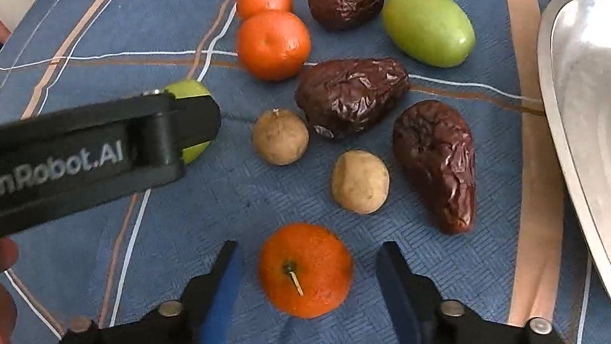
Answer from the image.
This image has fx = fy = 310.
Prompt: In a Ken Burns effect going from the large green fruit at (424,22) to the tangerine at (304,265), does the view drift right or left?
Response: left

Prompt: If a visual-servo error is the large green fruit at (424,22)'s pixel position minus the tangerine at (304,265)'s, does the x part of that error point left or right?
Response: right

